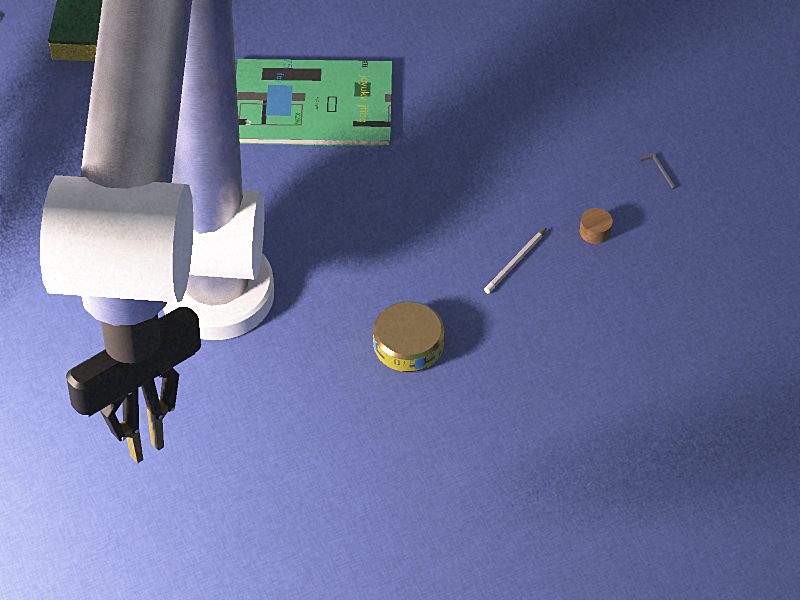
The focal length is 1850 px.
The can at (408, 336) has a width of 0.3ft.
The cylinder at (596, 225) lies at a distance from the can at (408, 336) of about 1.0ft.
